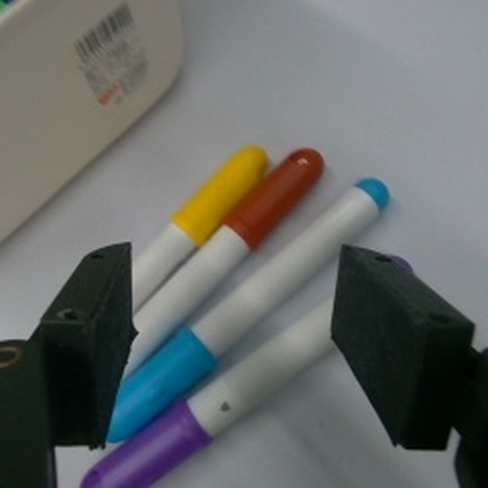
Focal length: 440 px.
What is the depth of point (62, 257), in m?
0.192
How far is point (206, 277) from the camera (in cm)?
16.5
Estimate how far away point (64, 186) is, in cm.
19.5
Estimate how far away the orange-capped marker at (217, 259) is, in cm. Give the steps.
Physical span ≈ 1.3 cm
Opposite edges: (204, 247), (229, 271)
Span in the image = √((229 - 204)² + (271 - 247)²) = 35 px
Distance = focal length × physical span / span in the image = 440 × 1.3 / 35 = 16.3 cm
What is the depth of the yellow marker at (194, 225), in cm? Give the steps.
Physical span ≈ 1.6 cm
Opposite edges: (178, 209), (207, 238)
Span in the image = √((207 - 178)² + (238 - 209)²) = 41 px
Distance = focal length × physical span / span in the image = 440 × 1.6 / 41 = 17.2 cm
